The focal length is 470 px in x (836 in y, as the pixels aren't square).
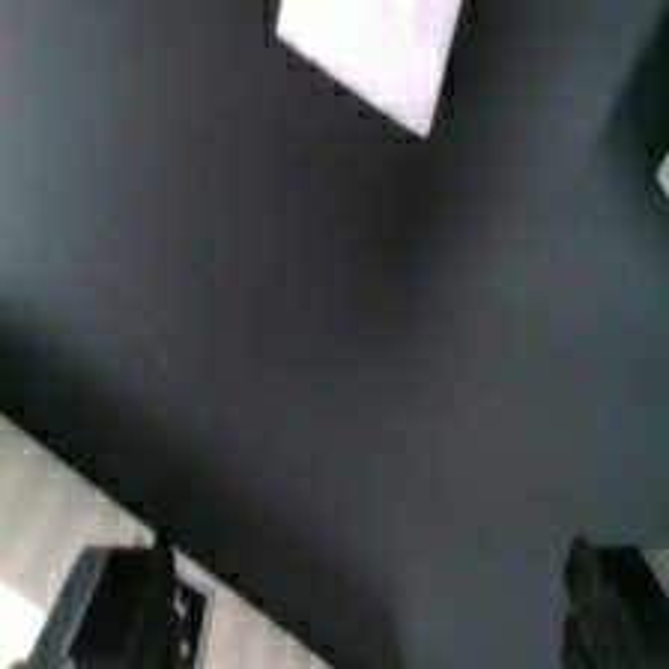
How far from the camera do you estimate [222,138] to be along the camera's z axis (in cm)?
11.9

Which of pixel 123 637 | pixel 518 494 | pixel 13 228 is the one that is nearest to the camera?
pixel 123 637

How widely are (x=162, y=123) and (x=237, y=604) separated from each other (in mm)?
80

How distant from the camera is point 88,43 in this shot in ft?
0.37

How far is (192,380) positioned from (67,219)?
3.9 cm

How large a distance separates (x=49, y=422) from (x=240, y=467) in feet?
0.17

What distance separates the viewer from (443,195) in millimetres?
125

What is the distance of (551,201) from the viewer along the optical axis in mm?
126

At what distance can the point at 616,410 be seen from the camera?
5.50 inches

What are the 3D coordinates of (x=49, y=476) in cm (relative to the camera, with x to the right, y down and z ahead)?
(-7.9, 2.3, 12.9)

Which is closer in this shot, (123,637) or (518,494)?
(123,637)

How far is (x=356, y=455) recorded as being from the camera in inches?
5.45

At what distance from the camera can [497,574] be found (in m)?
0.15

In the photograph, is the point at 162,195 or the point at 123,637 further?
the point at 162,195

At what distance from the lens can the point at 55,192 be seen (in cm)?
11.9

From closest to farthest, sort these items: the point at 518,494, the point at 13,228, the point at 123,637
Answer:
the point at 123,637
the point at 13,228
the point at 518,494

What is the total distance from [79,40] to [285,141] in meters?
0.05

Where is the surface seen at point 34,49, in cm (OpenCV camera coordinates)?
(-7.3, -3.8, 11.3)

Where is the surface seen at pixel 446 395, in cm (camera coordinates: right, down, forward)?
(3.1, 1.1, 13.6)

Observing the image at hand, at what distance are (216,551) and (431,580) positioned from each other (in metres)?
0.07

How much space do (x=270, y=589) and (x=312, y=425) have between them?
34mm

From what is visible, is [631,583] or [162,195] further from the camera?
[162,195]

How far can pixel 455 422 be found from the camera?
138 millimetres
